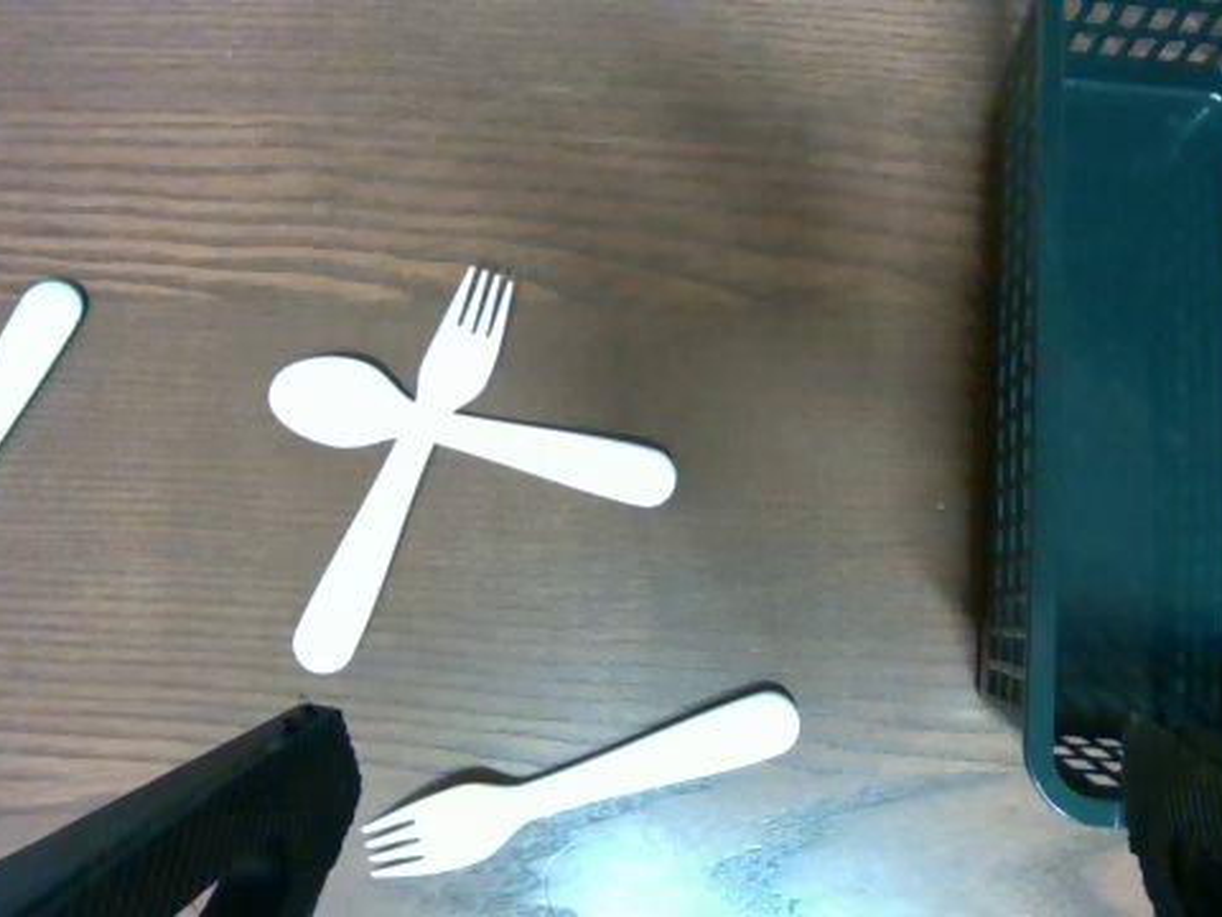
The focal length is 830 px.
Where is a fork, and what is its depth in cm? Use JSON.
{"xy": [446, 831], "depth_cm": 29.2}
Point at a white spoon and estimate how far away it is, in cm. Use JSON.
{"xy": [49, 309], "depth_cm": 31.9}
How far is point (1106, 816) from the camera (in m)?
0.216
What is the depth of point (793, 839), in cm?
29.7
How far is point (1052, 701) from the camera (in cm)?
23.1
